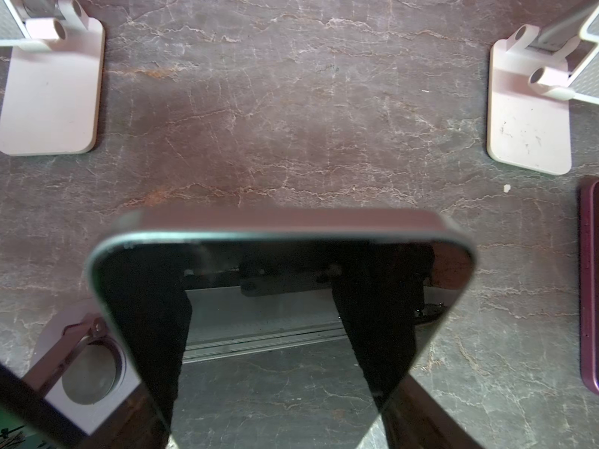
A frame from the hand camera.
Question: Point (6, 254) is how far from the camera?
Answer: 15.3 centimeters

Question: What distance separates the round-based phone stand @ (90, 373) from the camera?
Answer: 14.2 centimeters

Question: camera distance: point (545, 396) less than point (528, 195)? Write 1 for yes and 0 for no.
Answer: 1

